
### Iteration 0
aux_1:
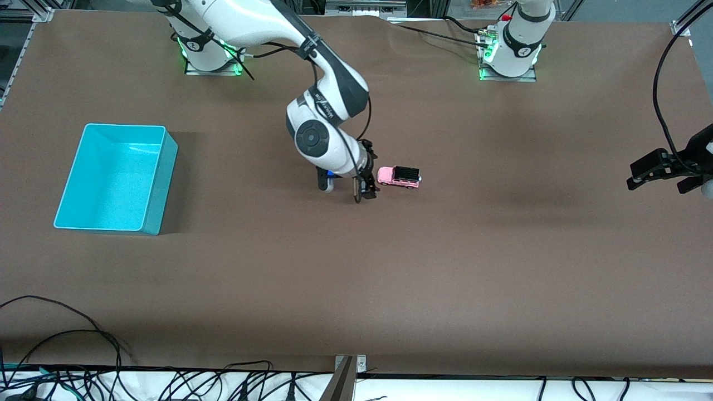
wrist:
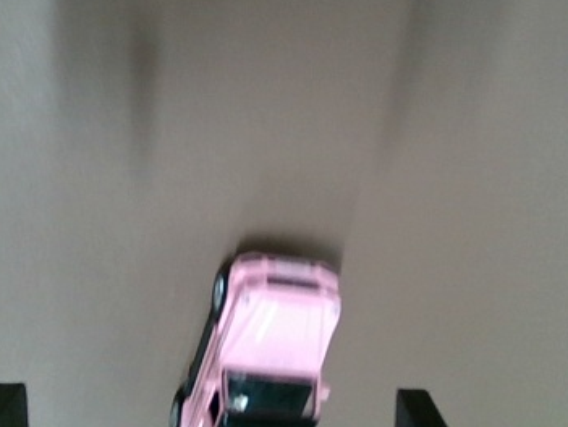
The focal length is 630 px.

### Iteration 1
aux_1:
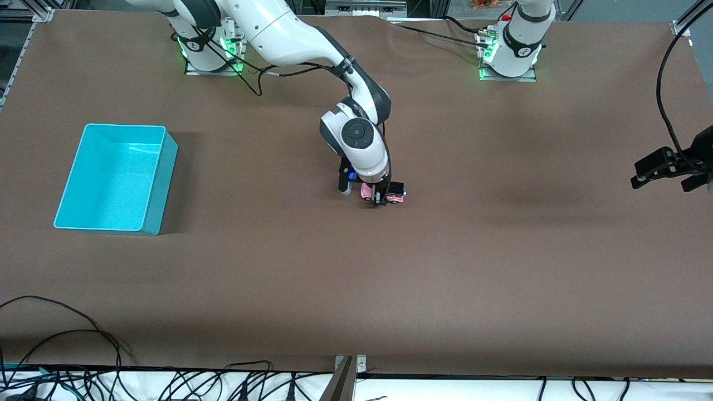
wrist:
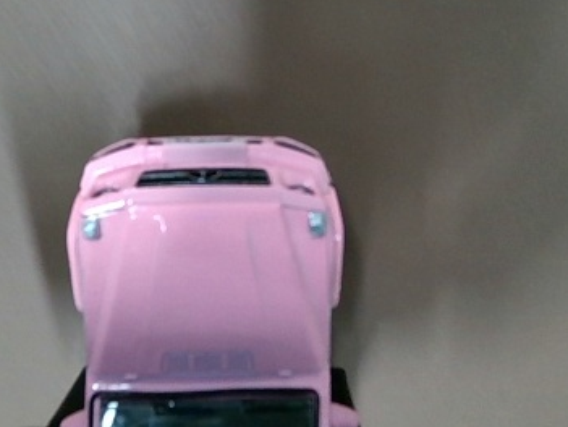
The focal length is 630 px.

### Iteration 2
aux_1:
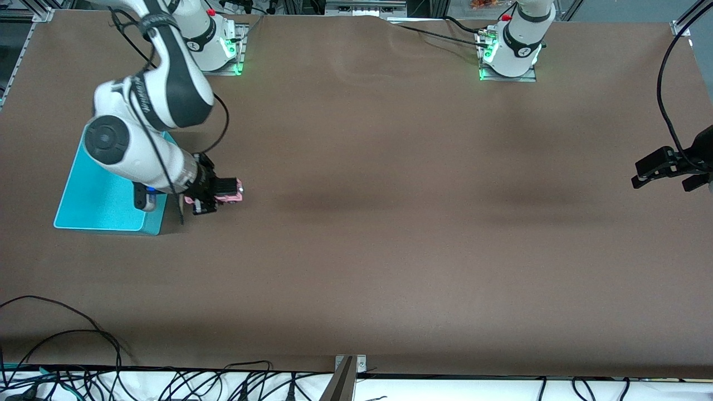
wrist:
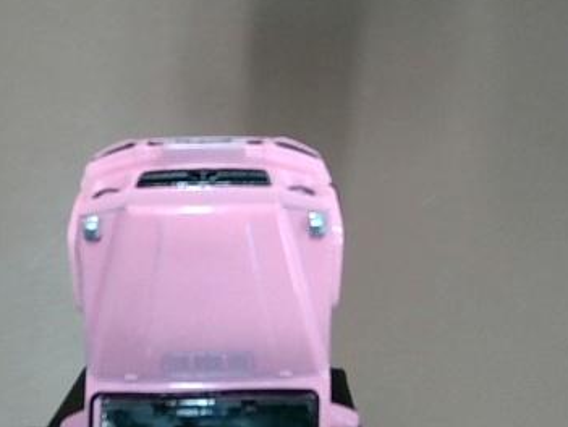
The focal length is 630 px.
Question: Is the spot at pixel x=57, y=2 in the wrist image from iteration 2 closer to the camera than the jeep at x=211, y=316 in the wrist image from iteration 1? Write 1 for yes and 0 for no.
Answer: 0

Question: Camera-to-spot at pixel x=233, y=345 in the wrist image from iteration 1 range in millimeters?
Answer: roughly 120 mm

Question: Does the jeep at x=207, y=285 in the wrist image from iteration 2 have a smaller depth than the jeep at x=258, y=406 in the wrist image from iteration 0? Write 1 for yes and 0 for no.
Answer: 1

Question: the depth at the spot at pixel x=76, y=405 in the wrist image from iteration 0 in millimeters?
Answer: roughly 306 mm

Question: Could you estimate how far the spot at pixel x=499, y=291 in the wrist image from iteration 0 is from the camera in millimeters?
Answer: roughly 311 mm

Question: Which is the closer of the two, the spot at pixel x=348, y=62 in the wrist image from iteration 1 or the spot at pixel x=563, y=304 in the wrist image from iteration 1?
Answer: the spot at pixel x=348, y=62 in the wrist image from iteration 1

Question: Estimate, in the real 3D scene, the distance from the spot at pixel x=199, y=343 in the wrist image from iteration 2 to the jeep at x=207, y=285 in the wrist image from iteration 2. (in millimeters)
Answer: roughly 12 mm

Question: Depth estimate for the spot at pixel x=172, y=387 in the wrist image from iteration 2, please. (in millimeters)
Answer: roughly 122 mm

